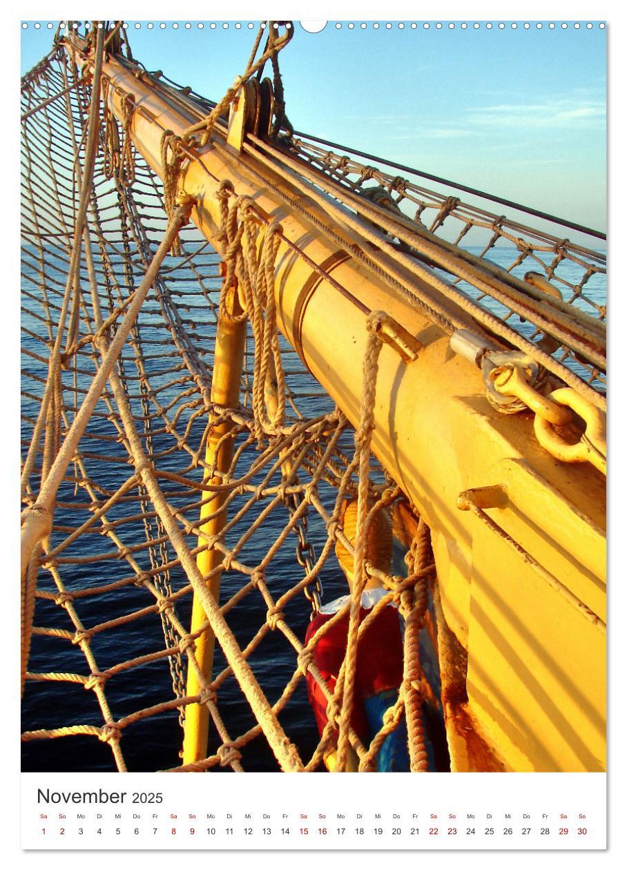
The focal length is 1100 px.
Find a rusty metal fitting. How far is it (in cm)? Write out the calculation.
Pixel: (587, 440)
Endpoints: (550, 395), (606, 474)
Size in the image = sqrt((606 - 550)**2 + (474 - 395)**2) = 97 px
Real size ~ 15.9 cm
Distance = focal length * real size / size in the image = 1100 * 15.9 / 97 = 180.3 cm
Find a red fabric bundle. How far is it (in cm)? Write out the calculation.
Pixel: (368, 663)
Endpoints: (319, 731), (389, 605)
Size in the image = sqrt((389 - 319)**2 + (731 - 605)**2) = 144 px
Real size ~ 39.7 cm
Distance = focal length * real size / size in the image = 1100 * 39.7 / 144 = 303.3 cm
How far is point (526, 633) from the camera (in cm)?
187.4
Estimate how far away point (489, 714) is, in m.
1.973
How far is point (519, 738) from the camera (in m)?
1.931
